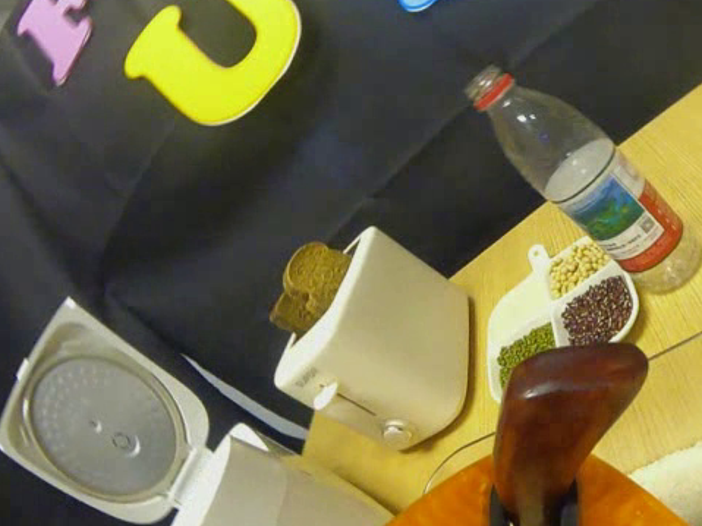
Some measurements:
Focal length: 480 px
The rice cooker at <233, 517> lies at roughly 26 cm from the camera.
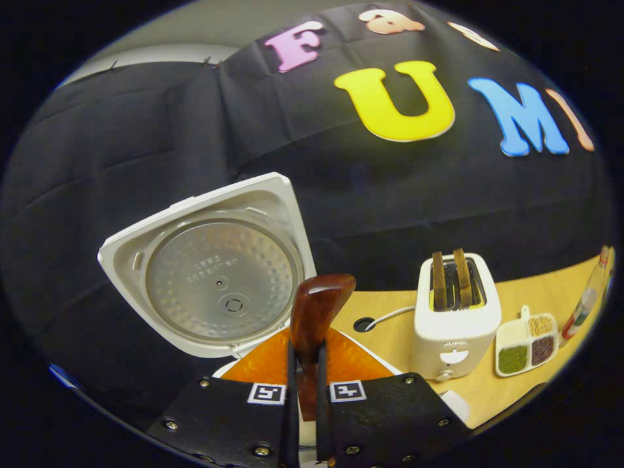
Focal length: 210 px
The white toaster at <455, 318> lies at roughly 21 cm from the camera.
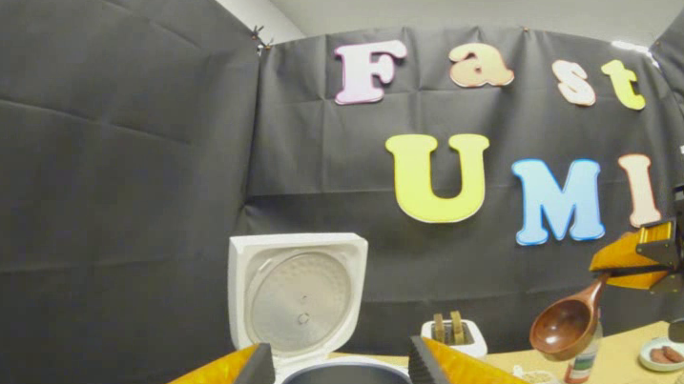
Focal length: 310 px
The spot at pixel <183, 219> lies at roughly 85 cm from the camera.
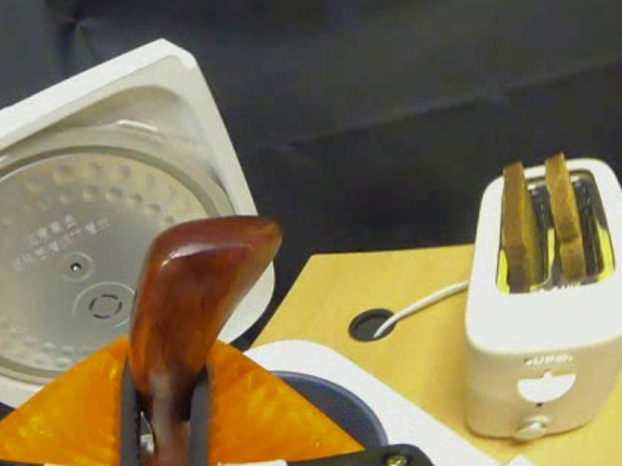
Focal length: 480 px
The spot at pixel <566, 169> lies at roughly 35 cm from the camera.
